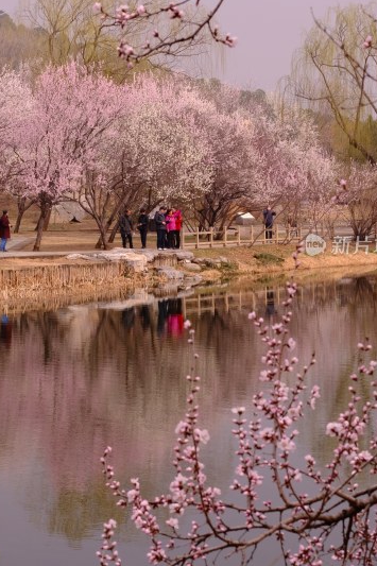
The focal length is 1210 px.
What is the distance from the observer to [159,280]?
3961 centimetres

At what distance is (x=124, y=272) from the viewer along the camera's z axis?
38.9 meters

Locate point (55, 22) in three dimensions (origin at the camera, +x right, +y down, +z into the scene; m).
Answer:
(-6.72, -13.16, 60.61)

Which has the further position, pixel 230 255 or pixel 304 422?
pixel 230 255

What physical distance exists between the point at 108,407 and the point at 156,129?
89.5ft

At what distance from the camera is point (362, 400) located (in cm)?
1943

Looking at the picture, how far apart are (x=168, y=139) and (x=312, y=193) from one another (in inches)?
326

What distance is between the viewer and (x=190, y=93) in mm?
50583

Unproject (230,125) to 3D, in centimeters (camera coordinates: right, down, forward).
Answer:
(176, -651, 4975)

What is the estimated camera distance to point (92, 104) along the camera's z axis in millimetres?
45092

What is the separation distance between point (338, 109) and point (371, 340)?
131 feet

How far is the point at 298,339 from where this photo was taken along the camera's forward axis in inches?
1058

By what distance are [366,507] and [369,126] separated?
6119 cm

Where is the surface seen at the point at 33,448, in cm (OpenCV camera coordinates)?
(-216, 231, 1690)

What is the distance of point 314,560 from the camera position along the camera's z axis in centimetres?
691

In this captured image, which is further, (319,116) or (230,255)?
(319,116)

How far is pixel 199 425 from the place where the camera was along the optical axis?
17340 mm

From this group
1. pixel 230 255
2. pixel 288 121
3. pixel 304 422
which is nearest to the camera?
pixel 304 422

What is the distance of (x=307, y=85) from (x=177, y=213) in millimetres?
26481

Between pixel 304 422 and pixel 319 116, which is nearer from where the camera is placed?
pixel 304 422

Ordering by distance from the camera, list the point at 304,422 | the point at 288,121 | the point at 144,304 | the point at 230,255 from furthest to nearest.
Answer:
the point at 288,121 → the point at 230,255 → the point at 144,304 → the point at 304,422

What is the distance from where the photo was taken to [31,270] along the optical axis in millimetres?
34916

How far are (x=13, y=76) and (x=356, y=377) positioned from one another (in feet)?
142
